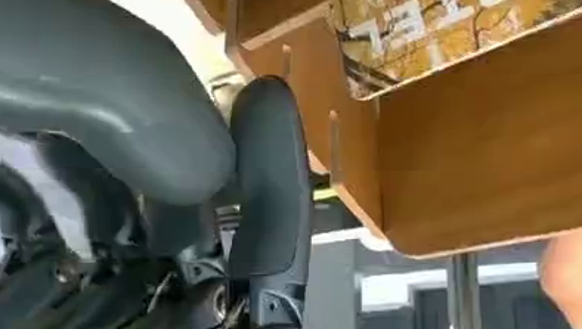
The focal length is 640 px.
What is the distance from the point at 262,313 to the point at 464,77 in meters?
0.106

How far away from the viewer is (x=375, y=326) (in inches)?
137.99

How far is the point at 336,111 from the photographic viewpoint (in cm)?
19.6

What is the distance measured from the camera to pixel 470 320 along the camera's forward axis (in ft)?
4.266

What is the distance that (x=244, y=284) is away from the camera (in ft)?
0.455

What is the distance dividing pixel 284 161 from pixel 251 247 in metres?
0.020

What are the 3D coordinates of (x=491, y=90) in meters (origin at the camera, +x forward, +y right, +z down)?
(0.196, 0.058, -0.021)

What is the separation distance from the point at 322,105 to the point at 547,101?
0.062 metres

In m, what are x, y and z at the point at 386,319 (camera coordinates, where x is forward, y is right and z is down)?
(3.512, 0.519, 0.858)

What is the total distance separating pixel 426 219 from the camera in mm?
193

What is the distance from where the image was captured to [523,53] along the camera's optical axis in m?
0.195

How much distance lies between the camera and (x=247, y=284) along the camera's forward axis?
13.9cm

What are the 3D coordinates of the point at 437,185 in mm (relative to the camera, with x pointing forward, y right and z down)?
(195, 43, 7)

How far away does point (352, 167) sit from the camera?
195 mm

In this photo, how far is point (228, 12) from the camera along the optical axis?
160 mm

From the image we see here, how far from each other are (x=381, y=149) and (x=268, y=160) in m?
0.078
